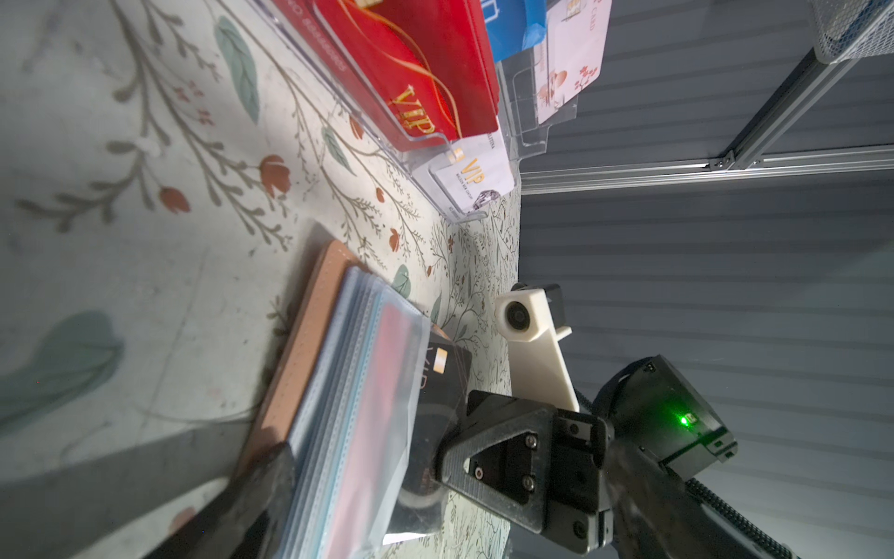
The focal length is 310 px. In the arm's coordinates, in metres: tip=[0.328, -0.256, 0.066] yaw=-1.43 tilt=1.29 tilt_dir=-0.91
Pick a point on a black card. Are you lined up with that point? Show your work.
Black card: pixel (445, 378)
Where the gripper would land if it went straight down: (333, 442)
Gap right in the picture ≈ 0.073 m
Gap up in the picture ≈ 0.003 m
Picture right, in the arm's axes = (cos(yaw), sin(yaw)) = (cos(-1.43), sin(-1.43)) = (0.140, -0.990)
Picture up, in the arm's axes = (-sin(yaw), cos(yaw)) = (0.990, 0.140)
Move = gap right × picture right + gap up × picture up = 0.073 × (0.140, -0.990) + 0.003 × (0.990, 0.140) = (0.013, -0.072) m
Target = tip + move = (0.328, -0.256) + (0.013, -0.072) = (0.341, -0.328) m
Distance to move = √(0.013² + (-0.072)²) = 0.073 m
Lined up (within 0.02 m)? 0.073 ≥ 0.02, so no
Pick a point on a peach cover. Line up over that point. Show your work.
Peach cover: pixel (310, 348)
Where the gripper would land if it went straight down: (333, 442)
Gap right in the picture ≈ -0.003 m
Gap up in the picture ≈ 0.029 m
Picture right, in the arm's axes = (cos(yaw), sin(yaw)) = (cos(-1.43), sin(-1.43)) = (0.140, -0.990)
Picture up, in the arm's axes = (-sin(yaw), cos(yaw)) = (0.990, 0.140)
Move = gap right × picture right + gap up × picture up = -0.003 × (0.140, -0.990) + 0.029 × (0.990, 0.140) = (0.028, 0.007) m
Target = tip + move = (0.328, -0.256) + (0.028, 0.007) = (0.356, -0.249) m
Distance to move = √(0.028² + 0.007²) = 0.029 m
Lined up before the move (within 0.02 m)? 0.029 ≥ 0.02, so no
